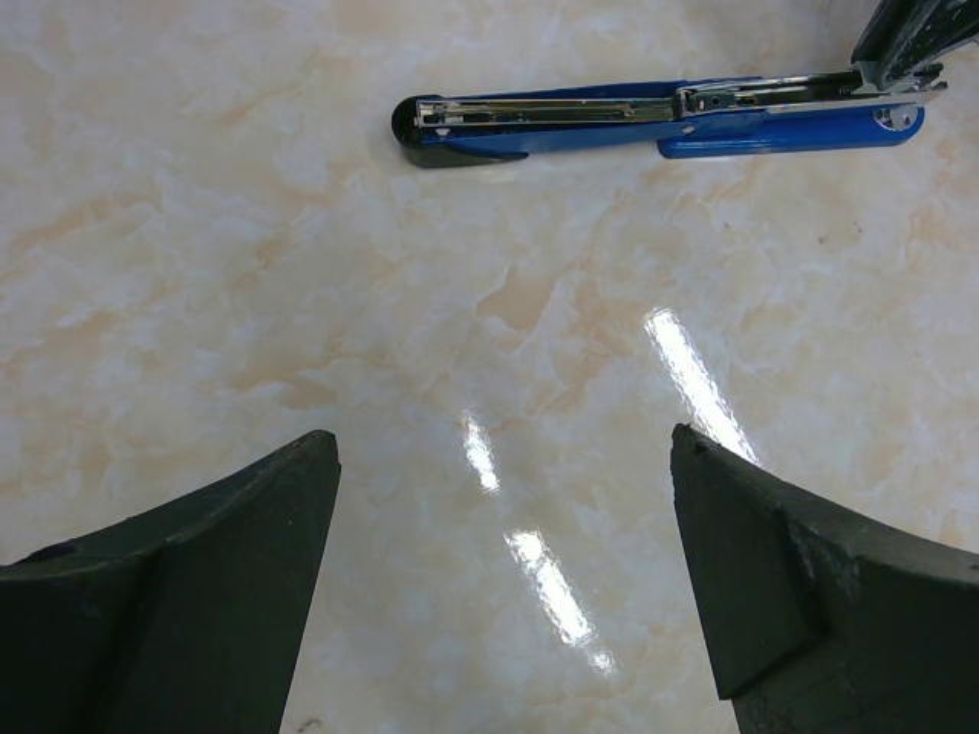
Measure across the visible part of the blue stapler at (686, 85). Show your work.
Actual size ≈ 26.5 cm
Endpoints: (401, 103), (941, 69)
Size in pixels = √((941 − 401)² + (103 − 69)²) = 541 px
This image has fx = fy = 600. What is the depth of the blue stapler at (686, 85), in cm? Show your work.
Distance = focal length × actual size ÷ size in pixels = 600 × 26.5 ÷ 541 = 29.4 cm
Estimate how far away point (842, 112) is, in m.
0.309
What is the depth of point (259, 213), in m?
0.292
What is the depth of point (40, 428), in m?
0.271
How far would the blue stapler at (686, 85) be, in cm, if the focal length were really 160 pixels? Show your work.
Distance = focal length × actual size ÷ size in pixels = 160 × 26.5 ÷ 541 = 7.8 cm
